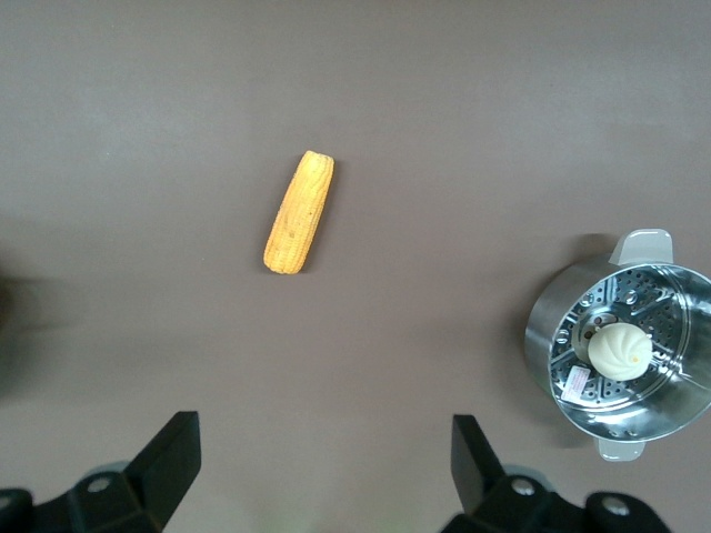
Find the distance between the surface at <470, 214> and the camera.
56.5 cm.
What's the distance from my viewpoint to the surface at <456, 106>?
53.6 cm.
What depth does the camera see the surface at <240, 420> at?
61.7 cm.
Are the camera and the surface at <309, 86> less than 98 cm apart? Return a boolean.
True
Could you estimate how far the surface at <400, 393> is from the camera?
61.6 cm.
